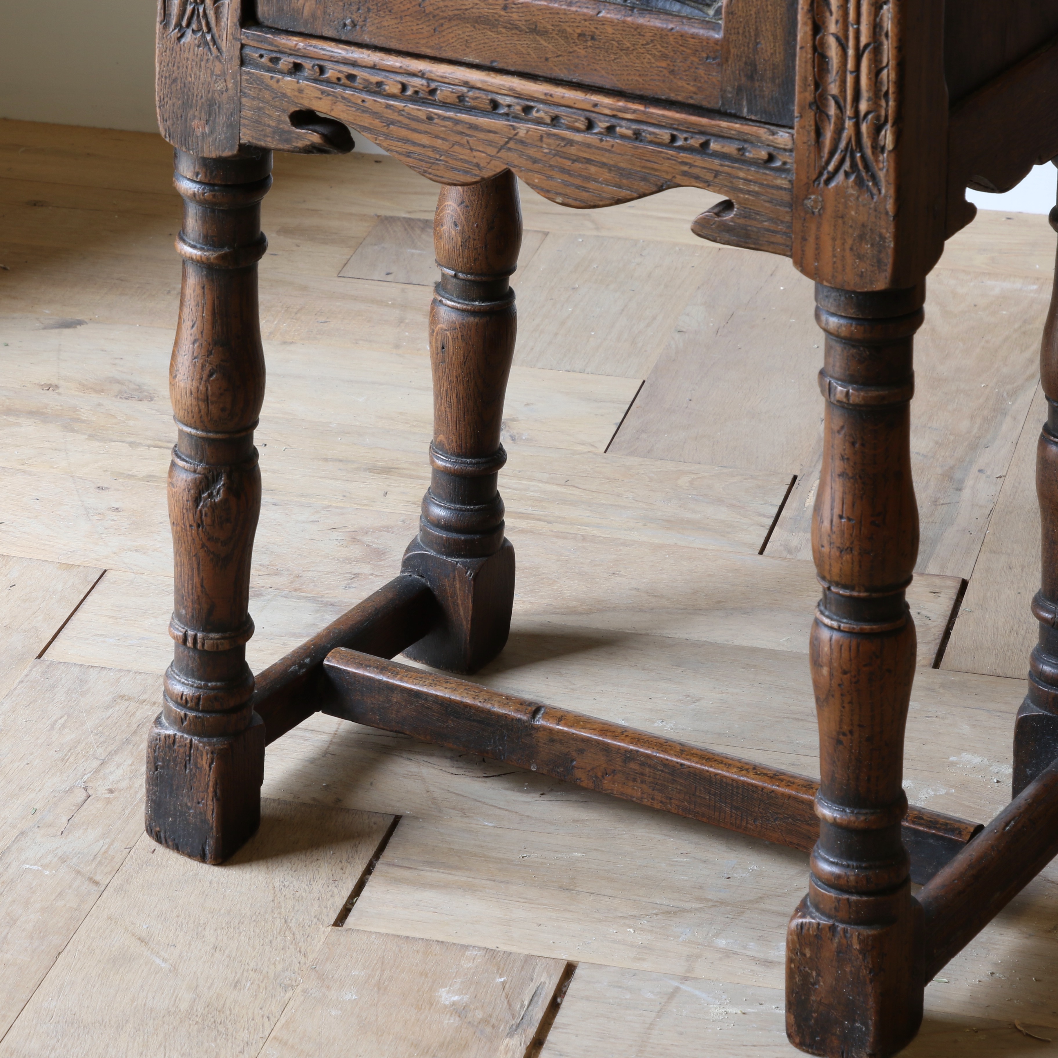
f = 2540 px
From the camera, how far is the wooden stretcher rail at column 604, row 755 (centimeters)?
around 152.4 centimeters

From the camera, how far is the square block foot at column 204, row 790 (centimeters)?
around 151.5 centimeters

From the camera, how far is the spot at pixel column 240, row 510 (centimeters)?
around 146.8 centimeters

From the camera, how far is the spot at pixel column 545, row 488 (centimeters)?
around 198.4 centimeters

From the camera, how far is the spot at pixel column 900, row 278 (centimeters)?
around 121.9 centimeters

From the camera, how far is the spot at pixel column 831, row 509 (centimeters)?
around 128.4 centimeters

